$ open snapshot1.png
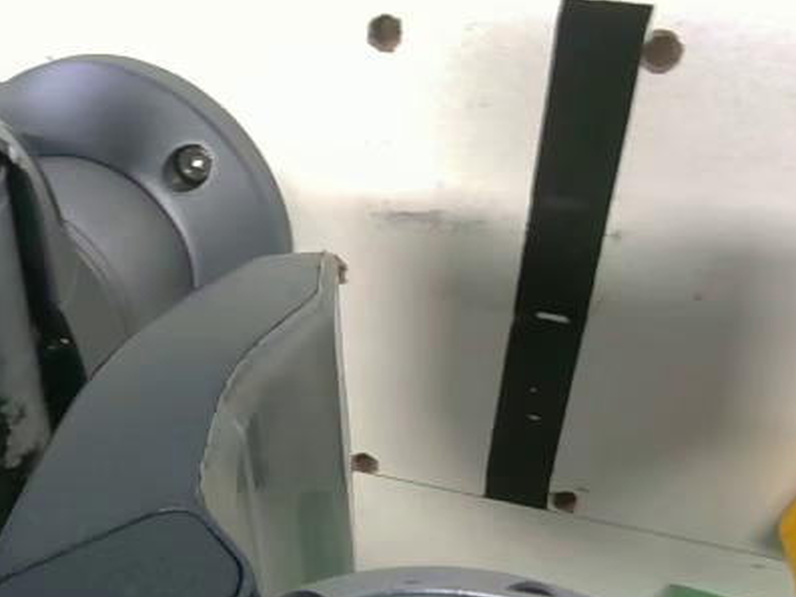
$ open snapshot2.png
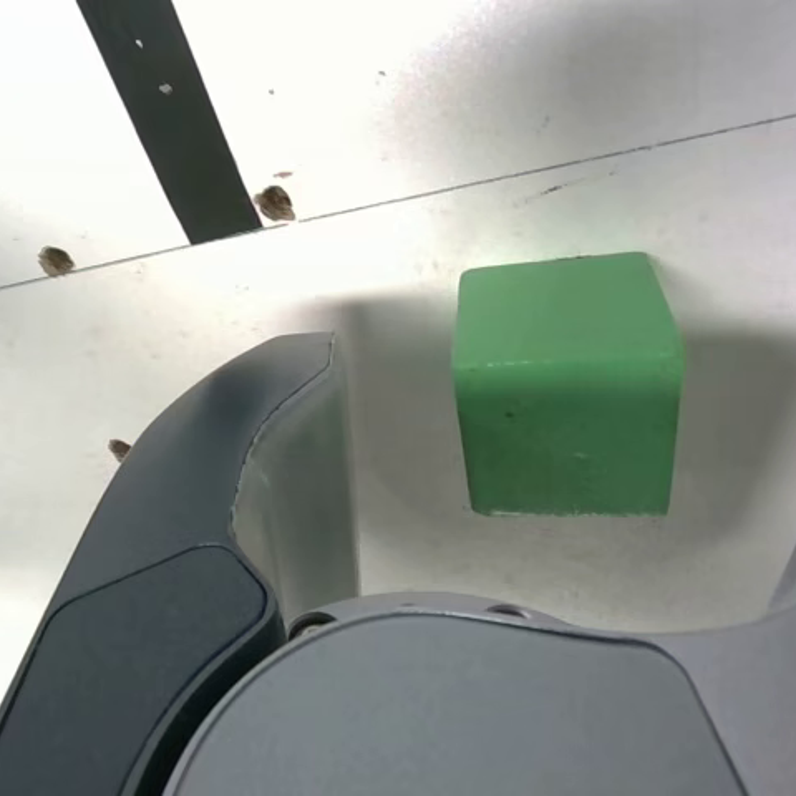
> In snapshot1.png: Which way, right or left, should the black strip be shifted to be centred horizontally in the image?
left
